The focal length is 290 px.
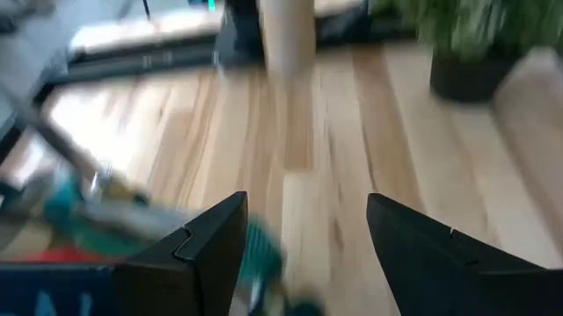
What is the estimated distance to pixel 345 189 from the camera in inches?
11.64

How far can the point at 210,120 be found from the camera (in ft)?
1.300

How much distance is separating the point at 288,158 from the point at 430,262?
267 millimetres

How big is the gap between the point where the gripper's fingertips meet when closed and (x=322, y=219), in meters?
0.178

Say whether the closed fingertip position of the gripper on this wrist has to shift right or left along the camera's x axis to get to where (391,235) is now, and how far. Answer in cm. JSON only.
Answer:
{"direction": "right", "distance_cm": 2.3}

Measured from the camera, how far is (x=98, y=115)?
1.494 ft

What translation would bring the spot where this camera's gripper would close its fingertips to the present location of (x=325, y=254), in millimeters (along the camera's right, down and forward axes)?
(28, 67, 152)

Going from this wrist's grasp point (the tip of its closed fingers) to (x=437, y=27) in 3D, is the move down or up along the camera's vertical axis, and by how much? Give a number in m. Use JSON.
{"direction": "up", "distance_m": 0.126}

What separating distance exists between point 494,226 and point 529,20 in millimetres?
164

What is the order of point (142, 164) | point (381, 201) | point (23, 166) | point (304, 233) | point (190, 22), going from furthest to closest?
point (190, 22), point (23, 166), point (142, 164), point (304, 233), point (381, 201)

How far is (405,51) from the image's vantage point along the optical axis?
0.407 metres

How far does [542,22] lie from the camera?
0.630ft

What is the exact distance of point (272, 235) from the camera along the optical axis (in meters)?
0.280

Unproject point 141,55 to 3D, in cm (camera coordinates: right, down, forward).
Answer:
(-25.8, -19.1, 51.4)

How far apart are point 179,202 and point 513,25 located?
1.119 ft

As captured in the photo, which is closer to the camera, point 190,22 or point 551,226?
point 551,226

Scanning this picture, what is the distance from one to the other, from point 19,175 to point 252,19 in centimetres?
39.4

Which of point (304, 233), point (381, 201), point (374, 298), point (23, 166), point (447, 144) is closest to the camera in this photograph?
point (381, 201)

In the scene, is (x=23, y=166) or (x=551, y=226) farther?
(x=23, y=166)

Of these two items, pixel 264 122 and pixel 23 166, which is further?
pixel 23 166

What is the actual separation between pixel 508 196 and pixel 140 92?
1.685 feet

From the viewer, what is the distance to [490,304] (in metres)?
0.052

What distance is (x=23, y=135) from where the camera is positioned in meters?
0.441

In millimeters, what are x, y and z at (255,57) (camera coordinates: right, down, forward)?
(-43, -158, 436)

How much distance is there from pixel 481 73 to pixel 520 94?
9.2cm

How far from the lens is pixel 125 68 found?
49.7 centimetres

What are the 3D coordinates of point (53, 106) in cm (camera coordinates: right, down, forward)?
(-40.3, -9.4, 49.3)
